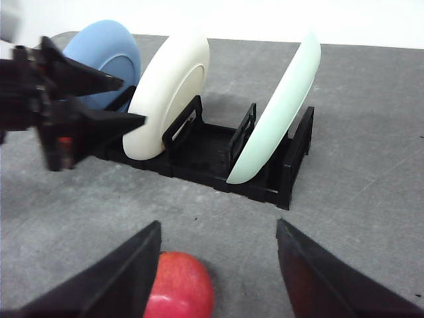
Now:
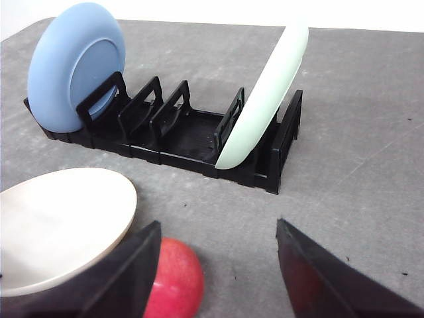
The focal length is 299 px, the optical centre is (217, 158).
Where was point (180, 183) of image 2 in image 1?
[191, 196]
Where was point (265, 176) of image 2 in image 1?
[276, 191]
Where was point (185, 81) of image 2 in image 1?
[198, 96]
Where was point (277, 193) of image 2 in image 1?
[287, 208]
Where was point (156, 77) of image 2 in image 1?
hidden
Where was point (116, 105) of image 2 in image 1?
hidden
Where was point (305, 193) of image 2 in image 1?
[316, 209]
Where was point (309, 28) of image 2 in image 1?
[321, 45]
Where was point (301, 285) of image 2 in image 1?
on the gripper
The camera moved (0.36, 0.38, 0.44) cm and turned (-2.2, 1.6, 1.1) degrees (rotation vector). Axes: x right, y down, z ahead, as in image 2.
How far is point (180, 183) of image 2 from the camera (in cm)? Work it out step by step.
Match in image 1: (191, 196)
Lens distortion: small
With the camera's turn undone = (191, 196) rotated by (2.2, -1.6, -1.1) degrees = (183, 185)
Disparity in x = 183 − 180 = 3 px, too small to triangulate
Depth by eye ≈ 40.9 cm
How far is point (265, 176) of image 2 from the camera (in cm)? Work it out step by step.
Match in image 1: (276, 191)
Lens distortion: small
With the camera's turn undone = (276, 191) rotated by (2.2, -1.6, -1.1) degrees = (268, 178)
Disparity in x = 268 − 265 = 3 px, too small to triangulate
Depth by eye ≈ 37.2 cm
